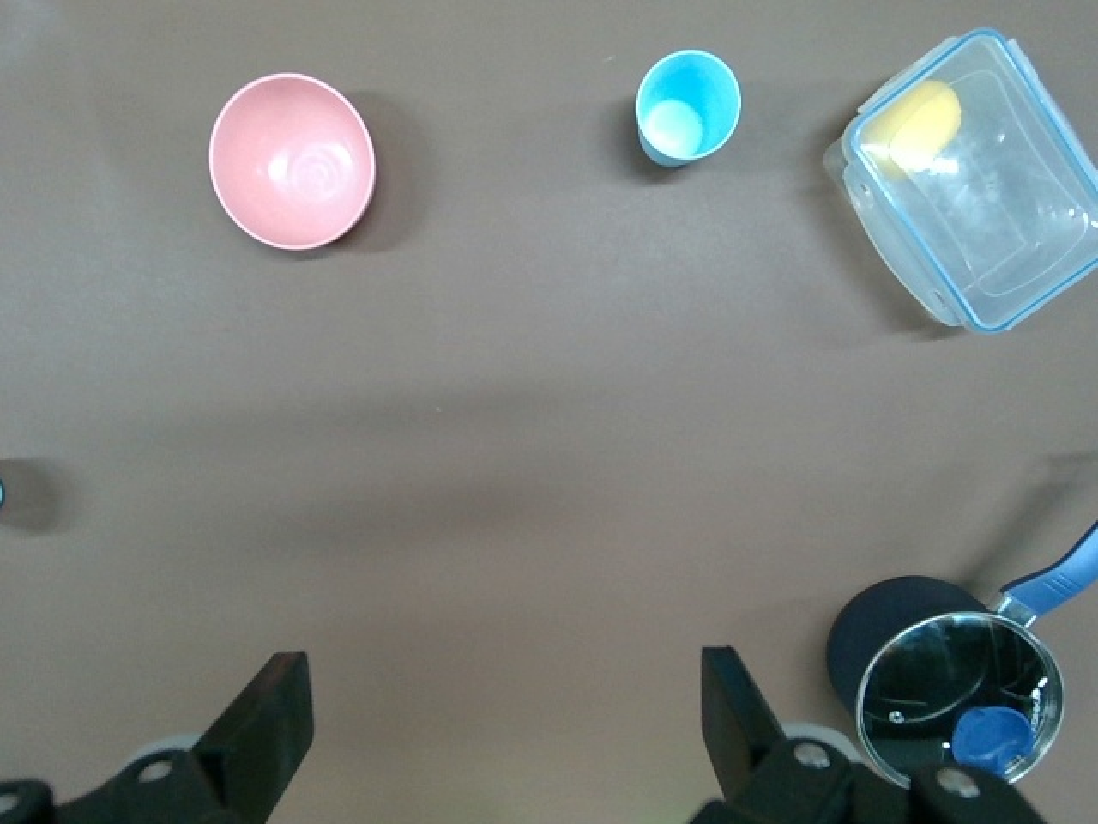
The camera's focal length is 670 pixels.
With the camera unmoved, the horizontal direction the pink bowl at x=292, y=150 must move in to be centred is right.
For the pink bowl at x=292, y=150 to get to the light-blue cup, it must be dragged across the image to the right.
